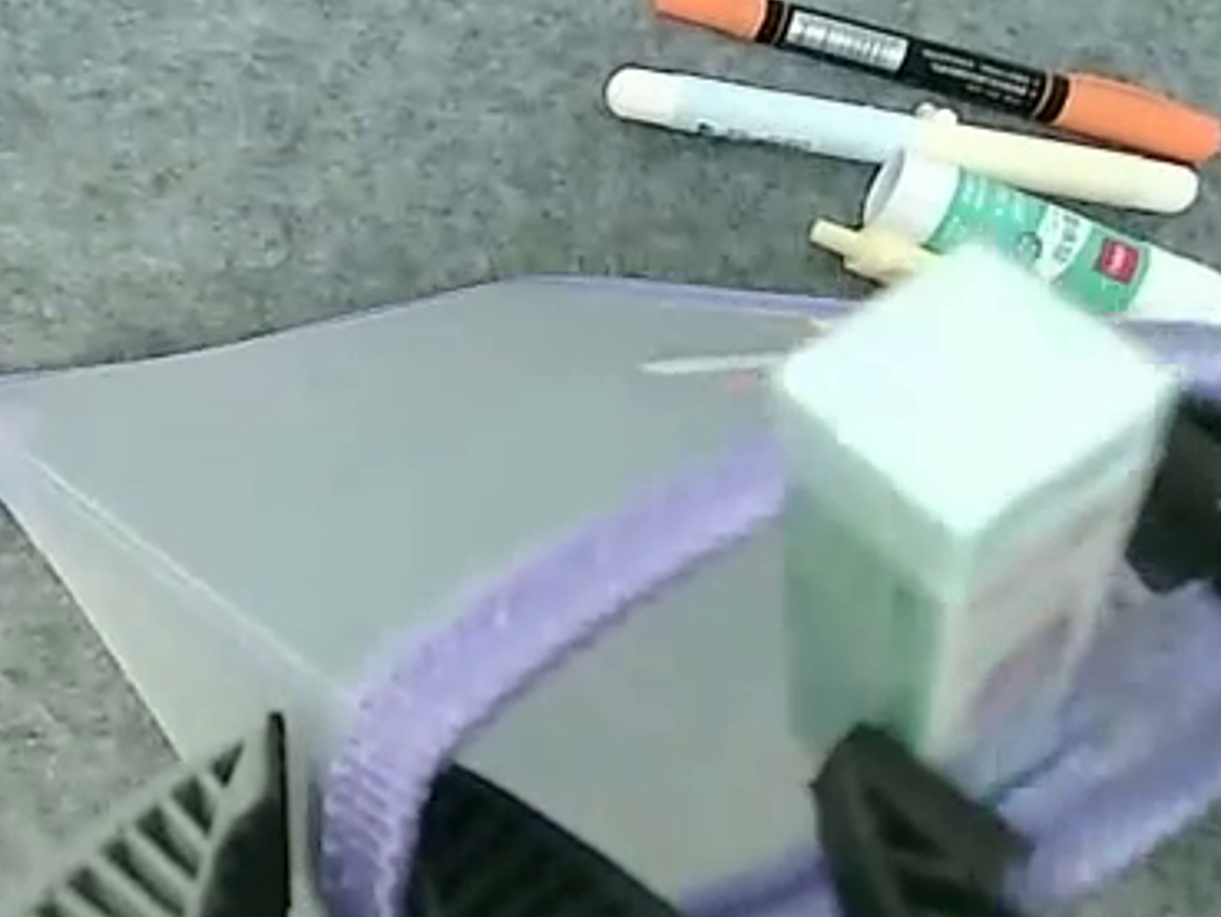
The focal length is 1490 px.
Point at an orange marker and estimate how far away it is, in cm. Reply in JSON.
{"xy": [1093, 107], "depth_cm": 35.8}
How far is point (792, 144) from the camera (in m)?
0.348
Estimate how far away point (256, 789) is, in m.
0.118
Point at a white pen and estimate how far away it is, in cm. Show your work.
Pixel: (666, 100)
Edge pixels: (606, 86), (1197, 187)
Apparent size = √((1197 - 606)² + (187 - 86)²) = 600 px
Actual size ≈ 14.4 cm
Distance from the camera = focal length · actual size / apparent size = 1490 · 14.4 / 600 = 35.8 cm
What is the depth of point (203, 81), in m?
0.330
